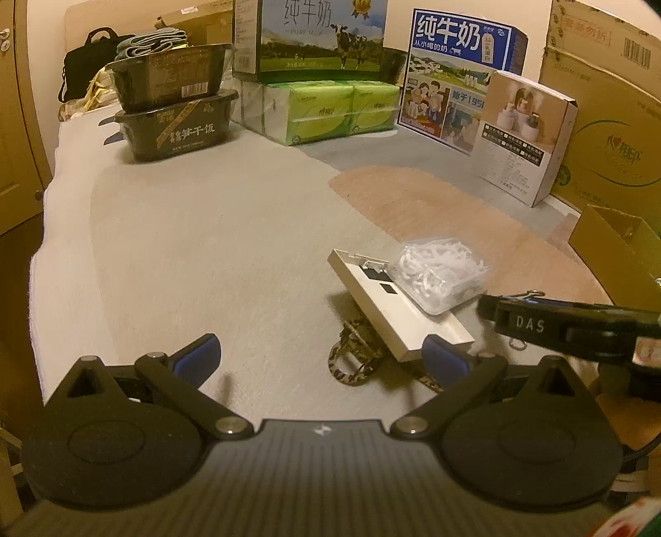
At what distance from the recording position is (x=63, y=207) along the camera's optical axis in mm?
302

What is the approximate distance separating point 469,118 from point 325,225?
1.332 feet

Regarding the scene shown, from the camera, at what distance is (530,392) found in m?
0.062

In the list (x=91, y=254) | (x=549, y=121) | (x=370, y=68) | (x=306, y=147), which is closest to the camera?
(x=91, y=254)

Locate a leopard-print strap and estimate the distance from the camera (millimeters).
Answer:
(355, 364), 187 millimeters

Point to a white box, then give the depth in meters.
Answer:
(396, 309), 0.190 meters

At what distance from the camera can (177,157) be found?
1.358 feet

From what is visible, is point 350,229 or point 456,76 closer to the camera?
point 350,229

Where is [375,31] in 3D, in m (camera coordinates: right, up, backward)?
(0.103, 0.446, -0.468)

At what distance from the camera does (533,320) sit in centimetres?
14.5

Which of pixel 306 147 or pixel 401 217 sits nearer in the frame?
pixel 401 217

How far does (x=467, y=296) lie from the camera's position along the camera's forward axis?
0.730 ft

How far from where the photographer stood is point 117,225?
0.911ft

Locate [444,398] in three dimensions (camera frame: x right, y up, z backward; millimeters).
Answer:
(31, -35, -69)

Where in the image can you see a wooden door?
(16, 124)

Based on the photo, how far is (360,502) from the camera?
0.040 m

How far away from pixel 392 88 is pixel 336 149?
20.6 centimetres

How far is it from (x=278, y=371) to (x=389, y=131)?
530 mm

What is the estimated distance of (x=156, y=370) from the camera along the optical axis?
8.0cm

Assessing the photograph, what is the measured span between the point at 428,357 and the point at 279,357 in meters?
0.099
